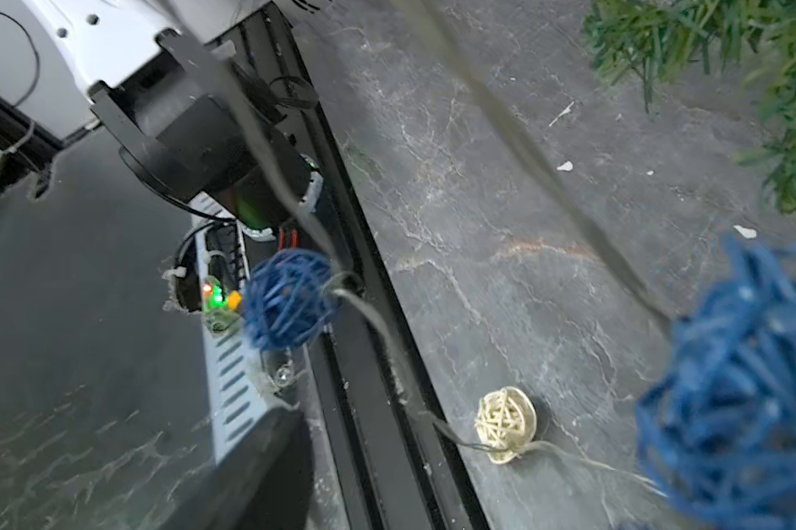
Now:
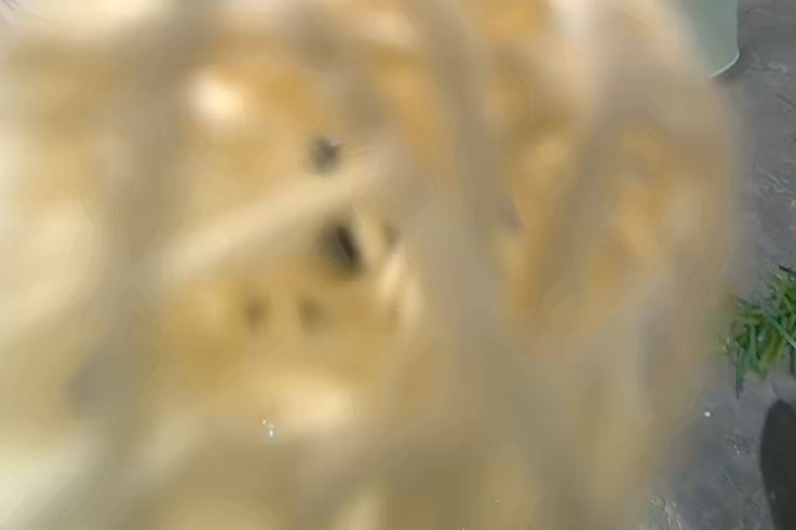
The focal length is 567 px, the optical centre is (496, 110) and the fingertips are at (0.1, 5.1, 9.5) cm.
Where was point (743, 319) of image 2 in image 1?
[644, 21]
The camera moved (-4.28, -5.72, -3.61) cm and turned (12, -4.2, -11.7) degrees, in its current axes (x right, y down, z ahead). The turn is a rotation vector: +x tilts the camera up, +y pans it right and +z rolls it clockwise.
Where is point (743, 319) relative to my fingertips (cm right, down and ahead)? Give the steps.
Same point in image 1: (644, 21)
Lens distortion: small, but non-square pixels can throw off triangulation
Estimated depth: about 23.7 cm
Right of the camera: about 10.3 cm
Down from the camera: about 8.2 cm
From the fingertips = (right, down, depth) - fingertips = (10.3, 8.2, 23.7) - (0.1, 5.1, 9.5) = (10.2, 3.1, 14.2) cm
Between the fingers? no
